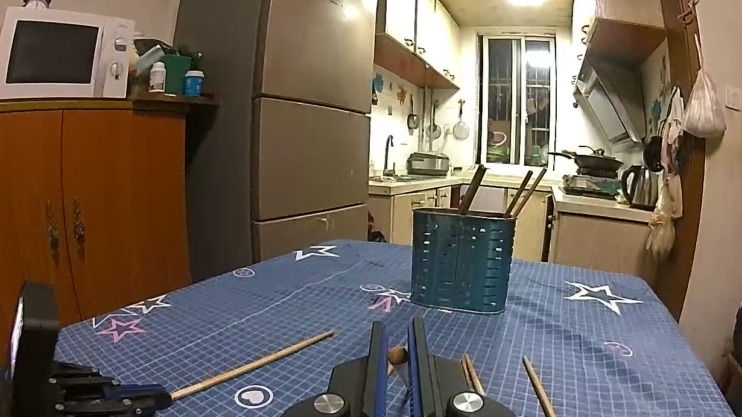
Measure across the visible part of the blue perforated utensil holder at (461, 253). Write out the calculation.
Actual span: about 14.3 cm
Edges: (412, 256), (510, 265)
Apparent span = sqrt((510 - 412)^2 + (265 - 256)^2) = 98 px
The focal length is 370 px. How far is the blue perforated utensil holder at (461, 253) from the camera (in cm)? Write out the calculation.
Depth = focal length * actual span / apparent span = 370 * 14.3 / 98 = 54.0 cm
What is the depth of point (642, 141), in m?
1.761
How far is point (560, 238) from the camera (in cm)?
153.6
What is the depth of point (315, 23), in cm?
102.5
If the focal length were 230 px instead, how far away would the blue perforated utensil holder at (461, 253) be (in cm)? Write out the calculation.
Depth = focal length * actual span / apparent span = 230 * 14.3 / 98 = 33.6 cm
